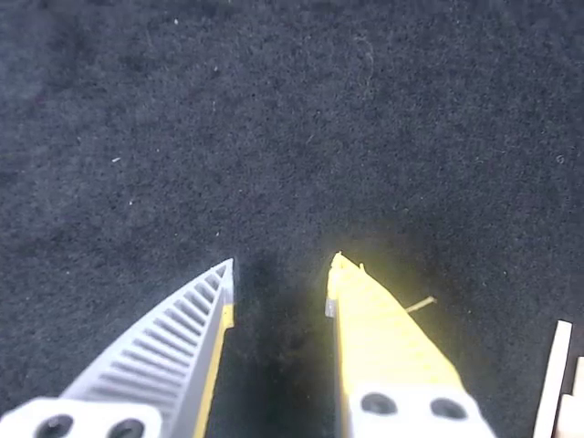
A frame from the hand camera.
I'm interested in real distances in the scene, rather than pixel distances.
The estimated distance from the spot at x=459, y=269 to the spot at x=224, y=173 is 9.8 cm.
Seen from the camera, the spot at x=115, y=282 lies at a depth of 13.8 cm.
In this image, the depth of the spot at x=459, y=269 is roughly 16.1 cm.
Measured from the camera, the closer of the spot at x=389, y=408 and the spot at x=413, y=161 is the spot at x=389, y=408.
In the real scene, the spot at x=389, y=408 and the spot at x=565, y=39 are separated by 16.8 cm, point to point.
The spot at x=224, y=173 is at a depth of 14.4 cm.
The estimated depth of the spot at x=565, y=39 from the camera is 16.6 cm.
